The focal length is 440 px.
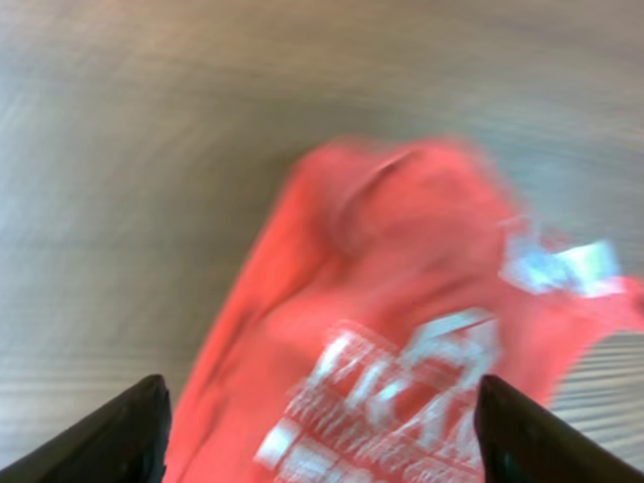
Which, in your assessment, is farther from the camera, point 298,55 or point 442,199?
point 442,199

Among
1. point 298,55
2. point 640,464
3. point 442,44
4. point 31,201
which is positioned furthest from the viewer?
point 640,464

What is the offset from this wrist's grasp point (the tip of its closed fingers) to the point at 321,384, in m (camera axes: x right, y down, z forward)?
(0.000, 0.028, 0.094)

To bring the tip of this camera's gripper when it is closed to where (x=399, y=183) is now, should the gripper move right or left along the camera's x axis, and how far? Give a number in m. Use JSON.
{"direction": "right", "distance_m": 0.036}

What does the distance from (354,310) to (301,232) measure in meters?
0.042

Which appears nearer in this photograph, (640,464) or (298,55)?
(298,55)

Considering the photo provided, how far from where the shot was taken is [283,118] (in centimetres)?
18.8

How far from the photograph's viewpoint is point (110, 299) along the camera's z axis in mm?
175

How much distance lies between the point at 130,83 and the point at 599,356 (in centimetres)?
29.7

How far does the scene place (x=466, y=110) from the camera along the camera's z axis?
21.6 centimetres

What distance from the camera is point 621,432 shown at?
0.283 metres

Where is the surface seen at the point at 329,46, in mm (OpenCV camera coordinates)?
(3, -86, 191)

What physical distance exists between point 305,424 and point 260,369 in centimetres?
3.2

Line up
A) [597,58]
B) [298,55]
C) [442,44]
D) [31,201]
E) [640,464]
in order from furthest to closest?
1. [640,464]
2. [597,58]
3. [442,44]
4. [298,55]
5. [31,201]

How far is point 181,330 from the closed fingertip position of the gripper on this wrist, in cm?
10.8

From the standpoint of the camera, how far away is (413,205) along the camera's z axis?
0.671 ft

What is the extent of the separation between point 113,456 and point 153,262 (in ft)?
0.380

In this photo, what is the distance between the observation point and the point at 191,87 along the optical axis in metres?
0.175

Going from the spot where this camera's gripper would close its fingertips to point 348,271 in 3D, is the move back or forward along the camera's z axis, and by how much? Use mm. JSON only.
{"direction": "forward", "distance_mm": 101}

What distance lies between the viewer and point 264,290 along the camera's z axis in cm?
19.0

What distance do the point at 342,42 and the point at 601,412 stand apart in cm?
27.4

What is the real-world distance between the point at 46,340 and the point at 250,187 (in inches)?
3.94

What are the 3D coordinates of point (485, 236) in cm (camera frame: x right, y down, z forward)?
(8.2, -0.2, 21.7)

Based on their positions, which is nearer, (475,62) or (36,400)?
(36,400)

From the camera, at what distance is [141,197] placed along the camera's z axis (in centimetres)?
17.4

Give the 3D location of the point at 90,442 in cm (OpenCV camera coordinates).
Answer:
(-3.5, 3.0, 6.5)

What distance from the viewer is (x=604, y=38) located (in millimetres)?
238
